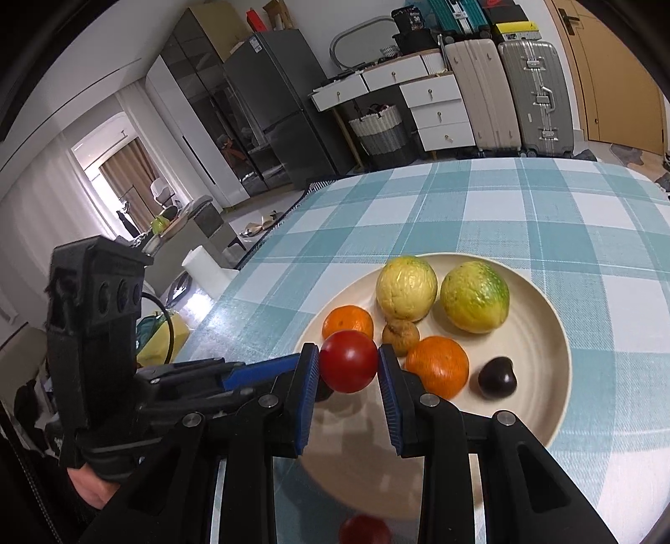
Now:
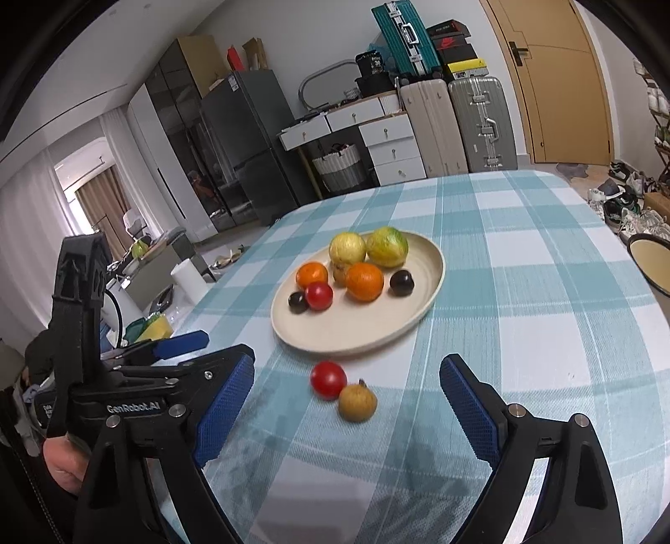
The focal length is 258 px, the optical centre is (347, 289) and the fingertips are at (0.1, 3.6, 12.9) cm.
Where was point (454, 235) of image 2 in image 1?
[561, 271]
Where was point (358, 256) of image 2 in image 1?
[426, 305]
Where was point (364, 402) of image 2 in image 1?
out of view
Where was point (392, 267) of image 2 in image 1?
[483, 334]
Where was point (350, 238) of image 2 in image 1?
[414, 273]
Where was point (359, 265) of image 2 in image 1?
[431, 341]
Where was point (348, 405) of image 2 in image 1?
out of view
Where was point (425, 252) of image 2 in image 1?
[525, 304]
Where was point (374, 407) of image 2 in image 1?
out of view
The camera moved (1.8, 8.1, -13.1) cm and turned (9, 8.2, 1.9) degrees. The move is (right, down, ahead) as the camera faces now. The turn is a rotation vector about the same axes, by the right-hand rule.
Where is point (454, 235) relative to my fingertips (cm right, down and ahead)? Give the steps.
Match in image 1: (561, 271)
Lens distortion: large, but it has little effect on this depth
With the camera's turn undone = (561, 271) rotated by (-9, -8.2, -1.9) degrees = (505, 306)
Disparity in y = 306 − 235 = 71 px
Pixels from centre = 306 − 289 = 17 px
Depth = (focal length × move down − pixels from centre × move ahead) / disparity = (258 × 8.1 − 17 × (-13.1)) / 71 = (2089.8 − (-222.7)) / 71 = 2312.5 / 71 = 32.6 cm
Right of the camera ≈ 14.6 cm
Down from the camera ≈ -7.4 cm
Offset = (right, down, depth) − fingertips = (14.6, -7.4, 32.6) − (0.1, 3.6, 12.9) = (14.5, -11.0, 19.7) cm
Between the fingers? no
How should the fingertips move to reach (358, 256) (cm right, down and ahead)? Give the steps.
Match in image 1: (426, 305)
Lens distortion: small
With the camera's turn undone = (426, 305) rotated by (-9, -8.2, -1.9) degrees = (389, 343)
Disparity in y = 343 − 256 = 87 px
Pixels from centre = 343 − 289 = 54 px
Depth = (focal length × move down − pixels from centre × move ahead) / disparity = (258 × 8.1 − 54 × (-13.1)) / 87 = (2089.8 − (-707.4)) / 87 = 2797.2 / 87 = 32.2 cm
Right of the camera = (x − centre x) × depth / focal length = (358 − 347) × 32.2 / 258 = 1.4 cm
Down from the camera = (y − centre y) × depth / focal length = (256 − 289) × 32.2 / 258 = -4.1 cm
Offset = (right, down, depth) − fingertips = (1.4, -4.1, 32.2) − (0.1, 3.6, 12.9) = (1.3, -7.7, 19.3) cm
Between the fingers? no
